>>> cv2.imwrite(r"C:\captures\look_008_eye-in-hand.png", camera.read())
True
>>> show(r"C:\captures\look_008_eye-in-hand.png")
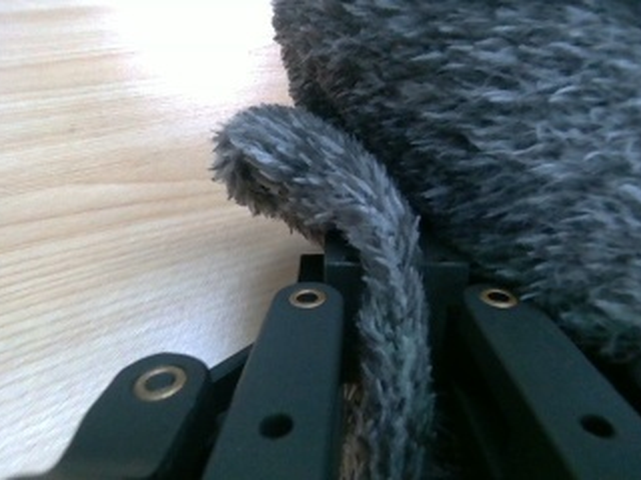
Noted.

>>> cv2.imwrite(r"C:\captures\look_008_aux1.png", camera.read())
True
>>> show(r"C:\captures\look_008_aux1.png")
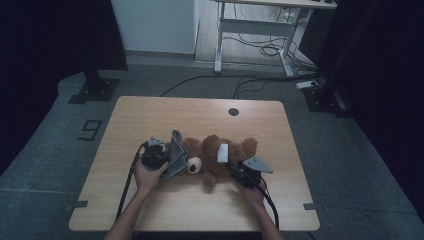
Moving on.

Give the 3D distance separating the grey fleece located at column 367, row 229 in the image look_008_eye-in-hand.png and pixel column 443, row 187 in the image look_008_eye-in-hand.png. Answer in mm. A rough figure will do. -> 17 millimetres
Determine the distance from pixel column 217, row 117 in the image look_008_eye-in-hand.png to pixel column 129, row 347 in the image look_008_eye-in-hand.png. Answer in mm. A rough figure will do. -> 100 millimetres
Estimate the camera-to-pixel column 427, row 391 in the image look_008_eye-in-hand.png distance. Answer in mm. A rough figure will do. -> 77 millimetres
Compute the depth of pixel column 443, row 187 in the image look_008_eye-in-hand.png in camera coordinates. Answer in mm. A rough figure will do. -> 83 millimetres
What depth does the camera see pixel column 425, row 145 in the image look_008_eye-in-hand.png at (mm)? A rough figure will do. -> 81 millimetres
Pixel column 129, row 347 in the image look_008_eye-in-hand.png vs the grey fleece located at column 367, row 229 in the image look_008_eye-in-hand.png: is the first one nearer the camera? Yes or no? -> no
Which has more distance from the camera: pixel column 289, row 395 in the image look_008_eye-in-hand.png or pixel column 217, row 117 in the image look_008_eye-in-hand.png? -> pixel column 217, row 117 in the image look_008_eye-in-hand.png
